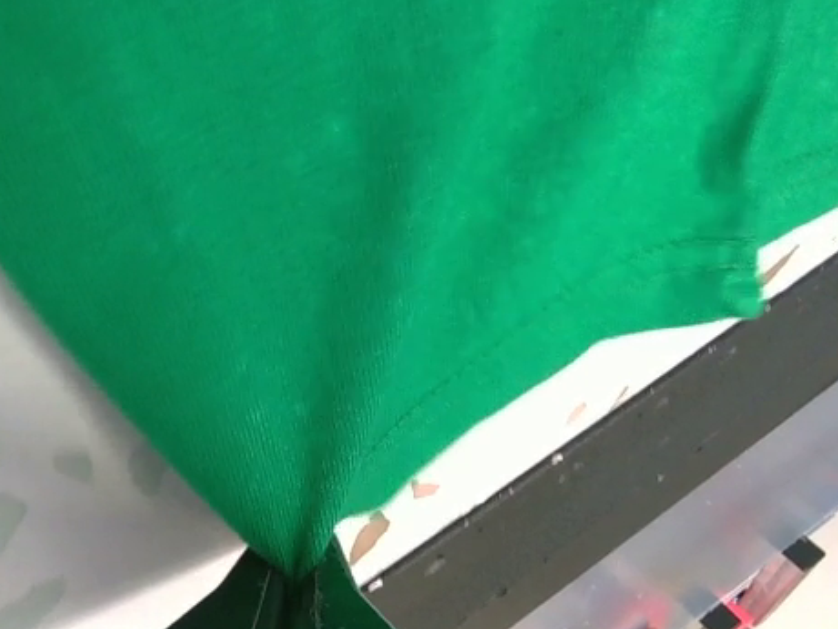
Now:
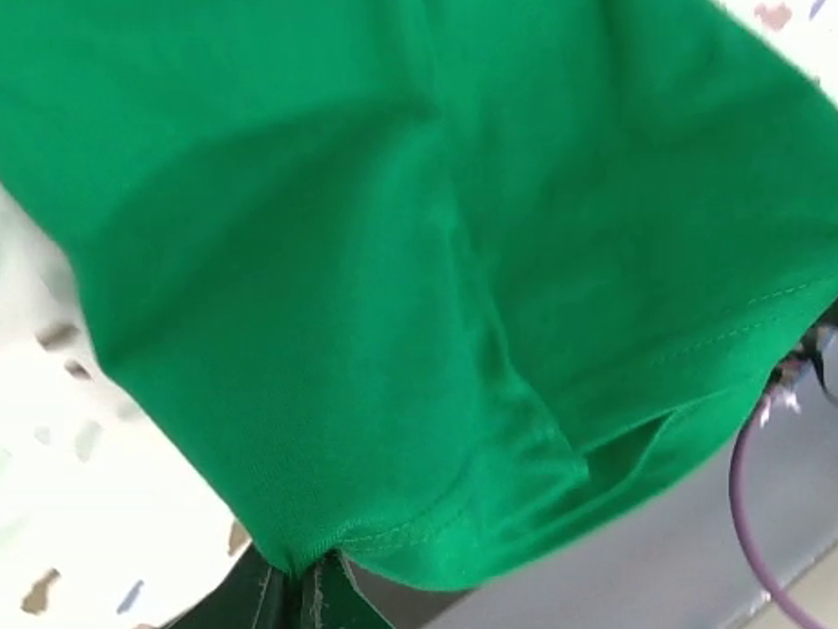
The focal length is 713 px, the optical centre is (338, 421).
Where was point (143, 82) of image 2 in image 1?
out of view
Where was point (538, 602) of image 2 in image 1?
[668, 545]
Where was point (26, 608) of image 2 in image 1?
out of view
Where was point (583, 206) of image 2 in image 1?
out of view
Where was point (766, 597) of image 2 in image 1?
out of view
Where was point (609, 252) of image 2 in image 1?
out of view
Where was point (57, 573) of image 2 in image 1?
out of view
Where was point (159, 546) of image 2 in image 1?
hidden
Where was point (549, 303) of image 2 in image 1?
out of view
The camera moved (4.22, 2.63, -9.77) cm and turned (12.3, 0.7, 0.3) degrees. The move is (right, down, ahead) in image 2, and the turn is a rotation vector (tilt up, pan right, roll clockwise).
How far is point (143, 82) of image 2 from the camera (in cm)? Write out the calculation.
Match in image 1: out of view, so can't triangulate
Depth by eye ≈ 16.9 cm
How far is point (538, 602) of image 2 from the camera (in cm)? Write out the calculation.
Match in image 1: (668, 545)
Lens distortion: small
With the camera's turn undone = (668, 545) rotated by (-12.3, -0.7, -0.3) degrees = (679, 708)
Parallax in x = 679 - 538 = 141 px
Pixels from centre = 679 - 338 = 341 px
Depth = (focal length * move right - pixels from centre * move ahead) / parallax = (713 * 4.22 - 341 * (-9.77)) / 141 = (3008.86 - (-3331.57)) / 141 = 6340.43 / 141 = 45.0 cm
